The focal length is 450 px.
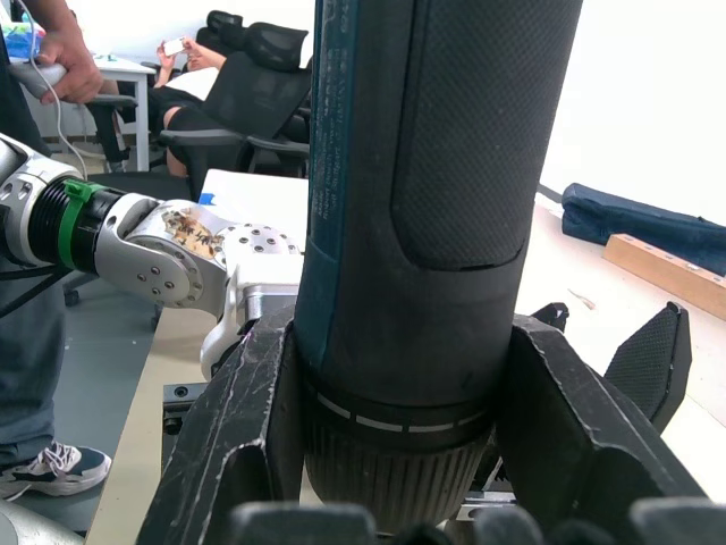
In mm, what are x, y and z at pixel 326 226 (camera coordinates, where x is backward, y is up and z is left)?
(-67, 7, 6)

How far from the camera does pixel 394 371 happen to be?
0.225ft

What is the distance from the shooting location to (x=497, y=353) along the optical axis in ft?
0.242

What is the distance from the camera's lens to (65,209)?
0.864 ft

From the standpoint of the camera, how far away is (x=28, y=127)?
2.161 ft

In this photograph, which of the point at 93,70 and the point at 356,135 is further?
the point at 93,70

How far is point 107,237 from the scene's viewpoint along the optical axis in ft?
0.849

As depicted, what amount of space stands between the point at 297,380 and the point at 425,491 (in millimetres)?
30

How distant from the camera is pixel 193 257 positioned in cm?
25.6

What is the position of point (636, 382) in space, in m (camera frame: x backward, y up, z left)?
(-0.155, -0.036, -0.094)

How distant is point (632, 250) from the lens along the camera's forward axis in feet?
1.886

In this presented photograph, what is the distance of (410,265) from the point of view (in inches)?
2.46

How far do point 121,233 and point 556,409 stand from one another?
0.265m

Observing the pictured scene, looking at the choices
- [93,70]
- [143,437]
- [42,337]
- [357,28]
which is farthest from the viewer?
[42,337]

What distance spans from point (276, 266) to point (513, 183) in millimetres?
183

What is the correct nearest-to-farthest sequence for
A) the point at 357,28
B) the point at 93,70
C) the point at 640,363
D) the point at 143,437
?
the point at 357,28
the point at 640,363
the point at 143,437
the point at 93,70

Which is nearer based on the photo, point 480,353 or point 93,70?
point 480,353

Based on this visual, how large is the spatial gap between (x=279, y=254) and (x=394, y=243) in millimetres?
196

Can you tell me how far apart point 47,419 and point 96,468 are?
158mm

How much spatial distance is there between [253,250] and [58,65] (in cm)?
59.5

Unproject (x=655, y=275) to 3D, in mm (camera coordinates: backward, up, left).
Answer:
(-550, 2, -356)

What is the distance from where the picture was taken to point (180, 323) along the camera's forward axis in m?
0.327

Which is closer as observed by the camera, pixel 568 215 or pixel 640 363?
pixel 640 363
